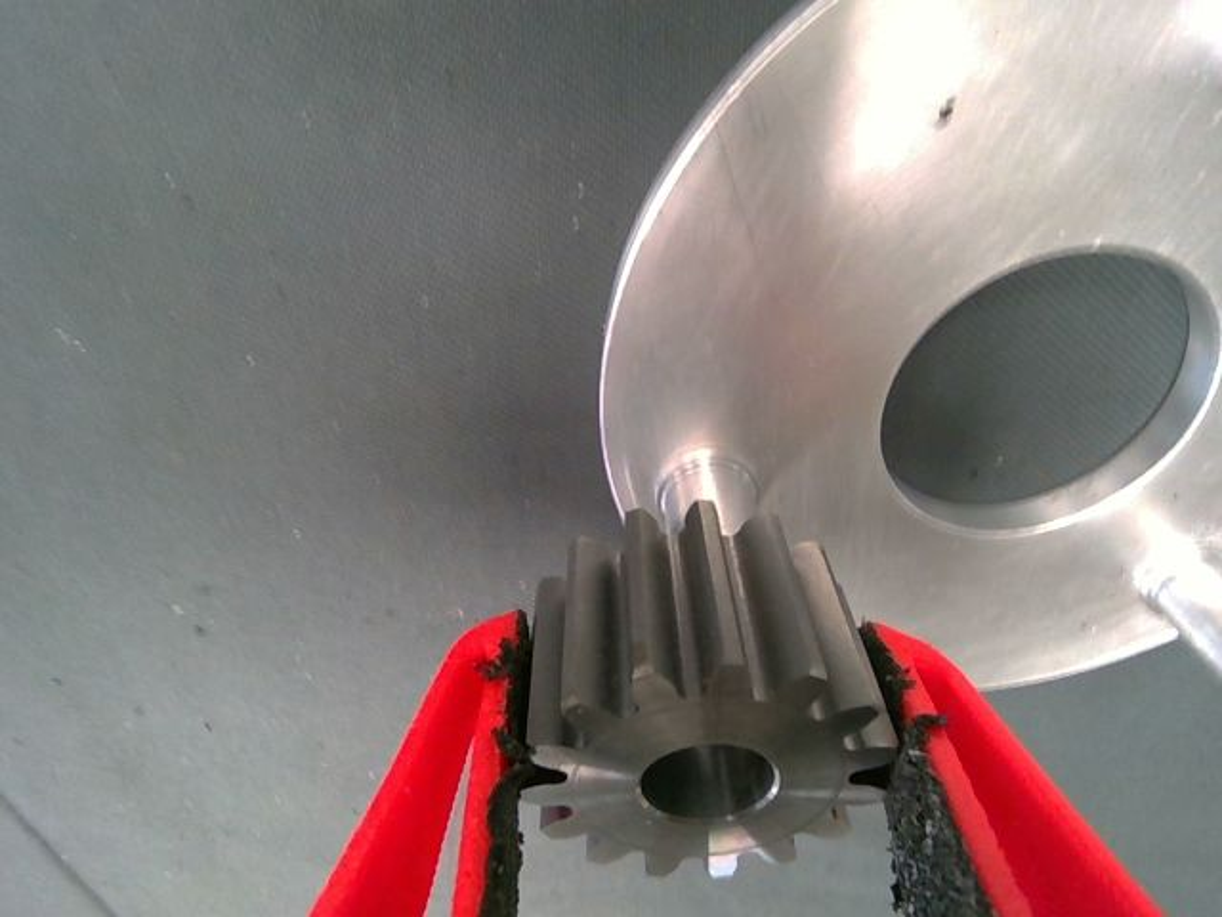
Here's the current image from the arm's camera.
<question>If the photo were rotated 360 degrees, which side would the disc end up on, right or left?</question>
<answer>right</answer>
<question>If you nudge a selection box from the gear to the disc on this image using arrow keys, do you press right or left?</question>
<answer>right</answer>
